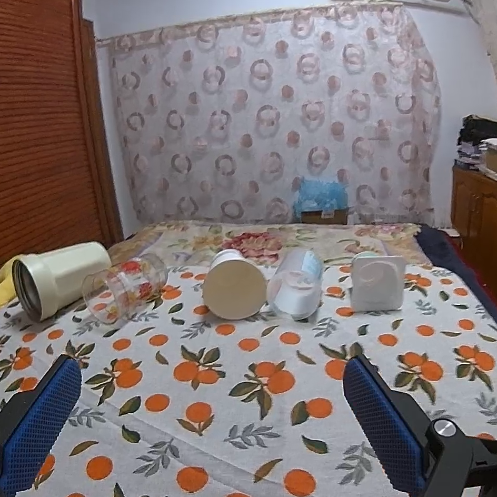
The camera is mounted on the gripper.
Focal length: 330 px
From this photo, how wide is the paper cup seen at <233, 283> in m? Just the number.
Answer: 0.073
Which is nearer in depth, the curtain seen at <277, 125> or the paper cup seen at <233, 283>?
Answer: paper cup
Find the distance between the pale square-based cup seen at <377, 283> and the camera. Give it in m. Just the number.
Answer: 0.326
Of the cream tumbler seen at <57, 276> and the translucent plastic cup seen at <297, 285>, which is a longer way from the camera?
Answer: cream tumbler
